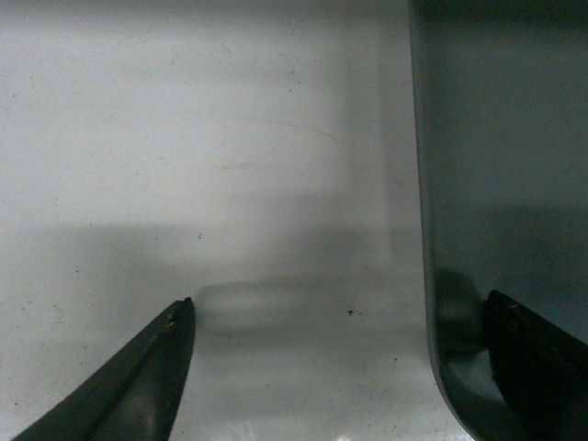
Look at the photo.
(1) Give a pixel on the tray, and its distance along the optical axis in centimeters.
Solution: column 506, row 166, 11.1 cm
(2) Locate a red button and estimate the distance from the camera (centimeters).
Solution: I don't see the red button anywhere in the frame.
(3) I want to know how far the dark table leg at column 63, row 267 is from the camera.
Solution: I can't answer that: there isn't a dark table leg in the photo.
